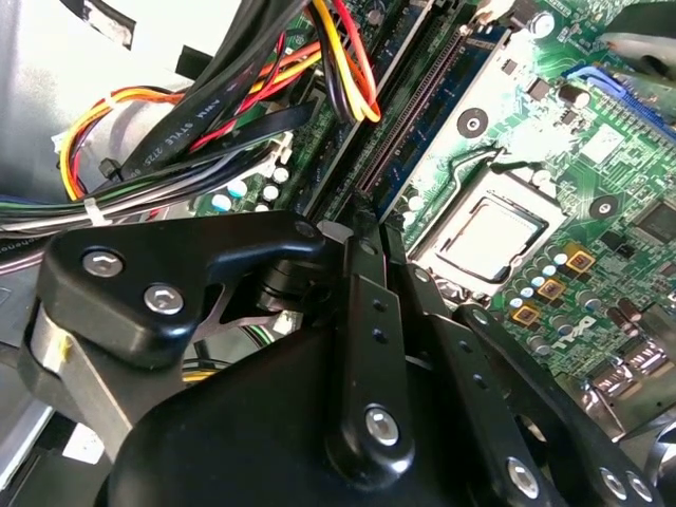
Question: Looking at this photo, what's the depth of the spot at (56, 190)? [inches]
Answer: Roughly 8 in

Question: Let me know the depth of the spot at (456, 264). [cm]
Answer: Roughly 19 cm

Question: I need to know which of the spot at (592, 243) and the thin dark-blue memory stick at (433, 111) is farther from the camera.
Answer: The spot at (592, 243)

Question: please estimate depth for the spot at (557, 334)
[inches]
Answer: Roughly 9 in

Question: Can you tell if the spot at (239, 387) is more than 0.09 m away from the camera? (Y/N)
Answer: N

